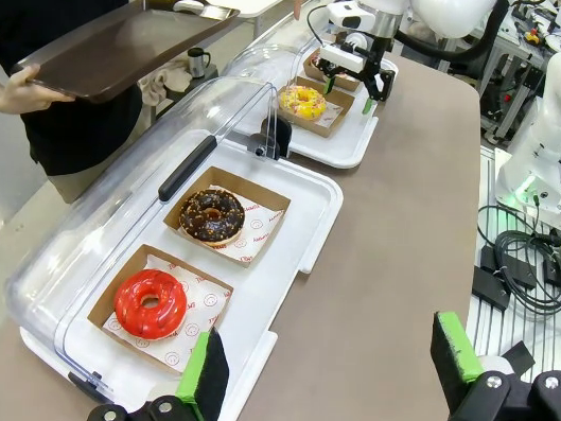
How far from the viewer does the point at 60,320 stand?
27.6 centimetres

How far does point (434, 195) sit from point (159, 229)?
0.48 m

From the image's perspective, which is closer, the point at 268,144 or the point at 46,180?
the point at 268,144

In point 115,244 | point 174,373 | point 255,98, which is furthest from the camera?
point 255,98

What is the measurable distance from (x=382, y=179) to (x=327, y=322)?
0.30 metres

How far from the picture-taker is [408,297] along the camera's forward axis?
0.53m

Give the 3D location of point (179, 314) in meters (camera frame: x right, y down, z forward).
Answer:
(-0.121, 0.124, 0.439)

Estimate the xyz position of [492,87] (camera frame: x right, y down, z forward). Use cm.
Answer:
(166.0, -97.9, 260.1)

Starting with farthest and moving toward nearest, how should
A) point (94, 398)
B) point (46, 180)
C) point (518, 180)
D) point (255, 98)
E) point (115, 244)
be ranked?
point (46, 180), point (518, 180), point (255, 98), point (94, 398), point (115, 244)

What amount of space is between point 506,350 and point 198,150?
671 mm

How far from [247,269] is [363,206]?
0.23 meters

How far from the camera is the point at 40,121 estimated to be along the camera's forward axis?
0.61 m

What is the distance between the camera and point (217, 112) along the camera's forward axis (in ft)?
1.45

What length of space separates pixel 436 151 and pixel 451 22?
299 mm

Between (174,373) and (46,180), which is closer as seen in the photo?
(174,373)

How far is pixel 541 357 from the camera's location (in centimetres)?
61.8

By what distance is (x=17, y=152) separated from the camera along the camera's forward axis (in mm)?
1814

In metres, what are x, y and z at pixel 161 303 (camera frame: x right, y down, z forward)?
(-0.144, 0.112, 0.441)

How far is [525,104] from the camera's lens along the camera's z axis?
2242mm

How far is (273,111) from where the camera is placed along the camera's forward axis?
58.7cm

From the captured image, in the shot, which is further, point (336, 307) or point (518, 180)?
point (518, 180)

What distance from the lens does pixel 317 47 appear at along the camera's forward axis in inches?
35.29

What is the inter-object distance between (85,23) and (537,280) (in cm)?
107.2
